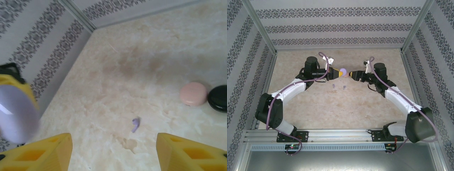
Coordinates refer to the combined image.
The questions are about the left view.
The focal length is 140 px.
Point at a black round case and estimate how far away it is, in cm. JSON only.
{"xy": [218, 98], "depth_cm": 23.4}
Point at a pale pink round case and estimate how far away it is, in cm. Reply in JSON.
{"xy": [193, 93], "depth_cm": 26.4}
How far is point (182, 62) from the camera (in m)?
0.334
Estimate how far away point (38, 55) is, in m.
0.686
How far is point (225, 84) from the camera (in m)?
0.254
